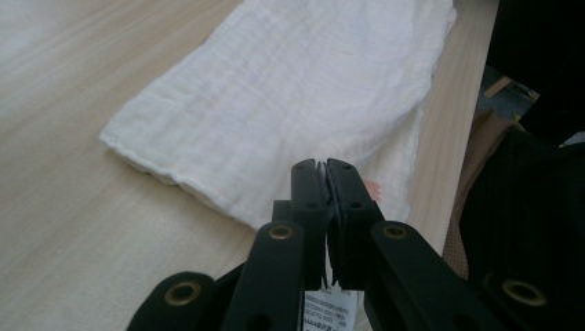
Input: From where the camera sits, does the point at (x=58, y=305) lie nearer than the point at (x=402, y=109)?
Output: yes
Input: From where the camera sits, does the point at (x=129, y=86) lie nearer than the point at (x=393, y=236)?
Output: no
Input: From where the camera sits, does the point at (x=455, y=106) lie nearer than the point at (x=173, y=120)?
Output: no
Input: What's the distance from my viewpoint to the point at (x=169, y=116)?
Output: 14.8 cm
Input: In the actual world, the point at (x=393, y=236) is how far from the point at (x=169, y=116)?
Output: 12.2 cm
